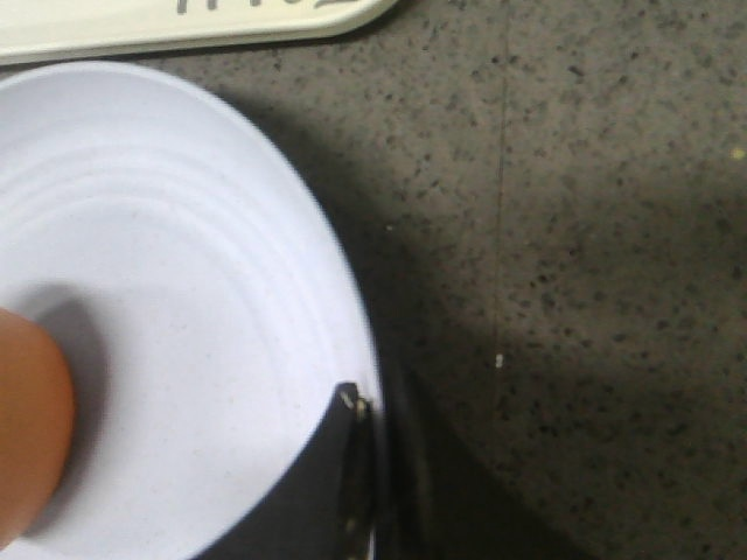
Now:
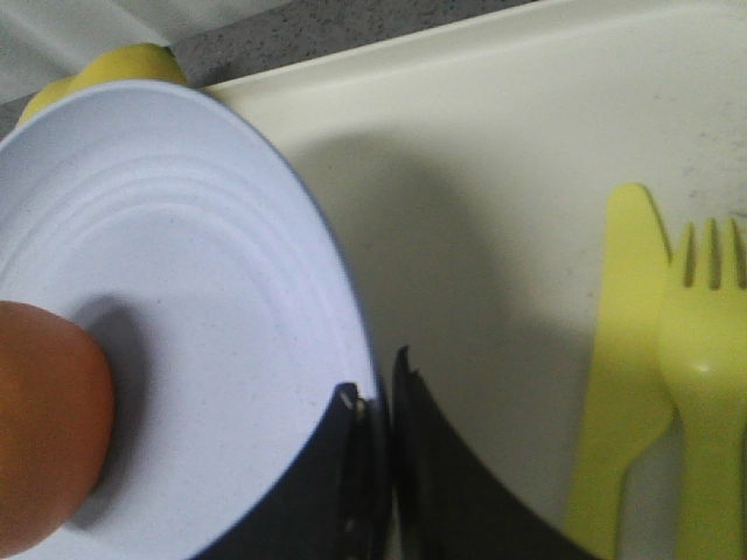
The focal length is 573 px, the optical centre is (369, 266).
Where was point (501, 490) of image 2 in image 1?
on the gripper
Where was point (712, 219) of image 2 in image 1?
out of view
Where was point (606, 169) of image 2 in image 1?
out of view
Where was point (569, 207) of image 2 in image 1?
out of view
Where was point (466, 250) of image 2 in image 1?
out of view
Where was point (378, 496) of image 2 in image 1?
on the gripper
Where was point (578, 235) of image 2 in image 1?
out of view
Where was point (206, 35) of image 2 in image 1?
out of view
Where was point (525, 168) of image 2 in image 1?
out of view
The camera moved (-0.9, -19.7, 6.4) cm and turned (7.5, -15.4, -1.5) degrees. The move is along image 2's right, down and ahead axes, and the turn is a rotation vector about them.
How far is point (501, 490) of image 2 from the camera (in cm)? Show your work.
Match in image 1: it moves with the camera, so can't triangulate
Depth ≈ 7.5 cm
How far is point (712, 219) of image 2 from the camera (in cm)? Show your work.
Match in image 1: out of view, so can't triangulate
Depth ≈ 15.6 cm
